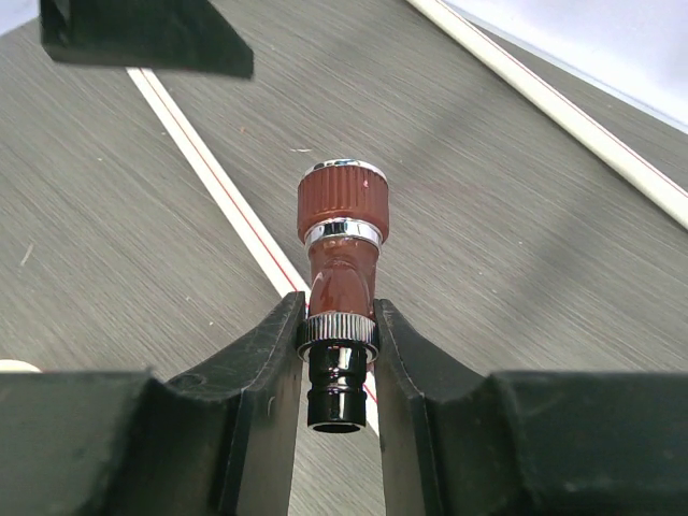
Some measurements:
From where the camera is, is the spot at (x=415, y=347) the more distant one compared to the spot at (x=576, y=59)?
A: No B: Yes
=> A
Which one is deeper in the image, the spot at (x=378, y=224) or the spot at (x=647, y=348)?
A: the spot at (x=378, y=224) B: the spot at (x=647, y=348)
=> B
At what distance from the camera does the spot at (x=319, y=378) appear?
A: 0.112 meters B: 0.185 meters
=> A
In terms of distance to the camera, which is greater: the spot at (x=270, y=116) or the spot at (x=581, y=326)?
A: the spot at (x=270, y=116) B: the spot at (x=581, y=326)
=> A
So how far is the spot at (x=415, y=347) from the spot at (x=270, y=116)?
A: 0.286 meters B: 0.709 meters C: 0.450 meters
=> C
